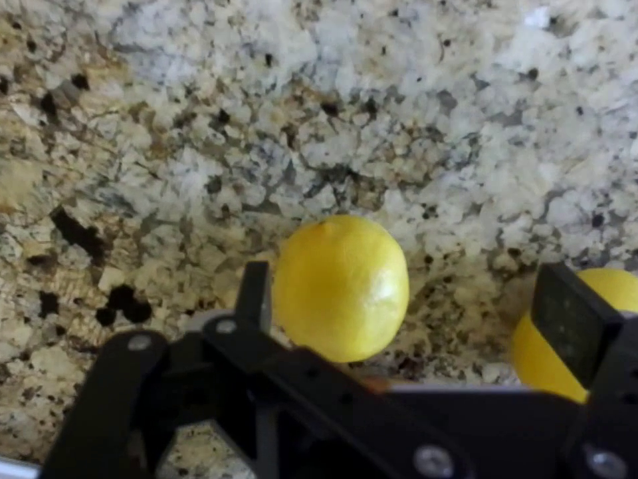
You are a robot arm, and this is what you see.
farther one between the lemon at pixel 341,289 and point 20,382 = point 20,382
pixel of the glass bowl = can't see any glass bowl
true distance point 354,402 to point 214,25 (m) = 0.171
